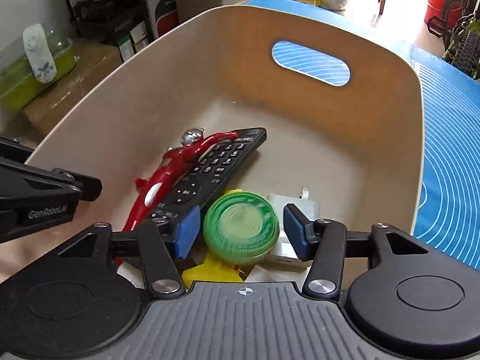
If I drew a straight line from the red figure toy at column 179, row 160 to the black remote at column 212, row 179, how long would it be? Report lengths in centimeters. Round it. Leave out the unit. 4
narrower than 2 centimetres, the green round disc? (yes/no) No.
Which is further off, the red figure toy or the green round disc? red figure toy
